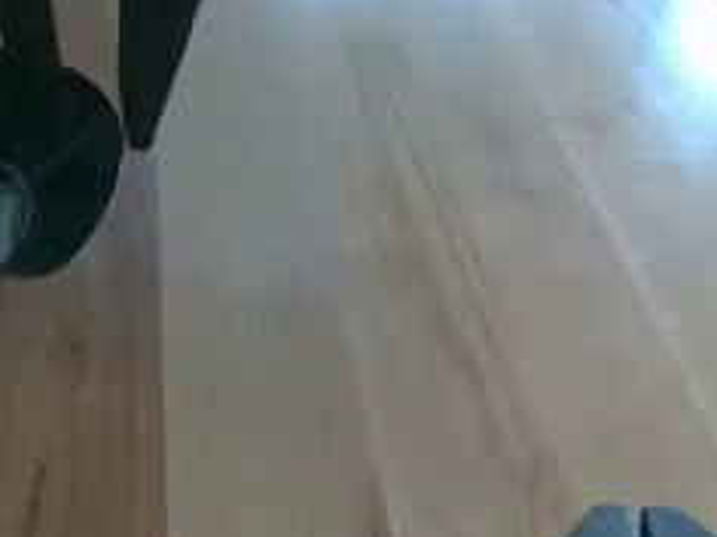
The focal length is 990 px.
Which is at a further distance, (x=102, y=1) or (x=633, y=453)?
(x=102, y=1)

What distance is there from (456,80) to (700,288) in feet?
0.423

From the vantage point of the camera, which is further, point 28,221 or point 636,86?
point 636,86

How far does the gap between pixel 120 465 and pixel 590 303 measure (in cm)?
13.8

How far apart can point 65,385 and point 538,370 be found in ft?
0.369

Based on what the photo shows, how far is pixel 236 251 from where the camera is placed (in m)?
0.275

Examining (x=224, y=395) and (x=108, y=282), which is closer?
(x=224, y=395)

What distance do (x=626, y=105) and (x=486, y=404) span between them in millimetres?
191

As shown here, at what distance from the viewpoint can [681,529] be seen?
9.2cm

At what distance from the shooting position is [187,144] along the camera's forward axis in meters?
0.311

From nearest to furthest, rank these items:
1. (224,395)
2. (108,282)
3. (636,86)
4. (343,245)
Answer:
1. (224,395)
2. (108,282)
3. (343,245)
4. (636,86)

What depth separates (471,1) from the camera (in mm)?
438

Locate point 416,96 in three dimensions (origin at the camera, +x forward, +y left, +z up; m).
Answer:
(0.361, -0.022, 0.061)

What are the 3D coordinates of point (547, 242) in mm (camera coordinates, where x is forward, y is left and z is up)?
(302, -59, 8)

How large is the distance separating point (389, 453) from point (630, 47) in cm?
27.6

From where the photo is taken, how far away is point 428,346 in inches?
10.09

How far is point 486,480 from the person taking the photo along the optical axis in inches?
8.75

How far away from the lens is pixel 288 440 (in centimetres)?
22.4

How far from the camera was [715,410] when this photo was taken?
253mm

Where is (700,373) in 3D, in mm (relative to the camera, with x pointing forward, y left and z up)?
(264, -95, -29)

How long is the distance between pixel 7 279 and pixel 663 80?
0.277m

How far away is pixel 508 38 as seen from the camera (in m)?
0.416

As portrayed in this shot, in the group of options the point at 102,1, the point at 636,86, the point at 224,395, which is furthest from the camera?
the point at 636,86
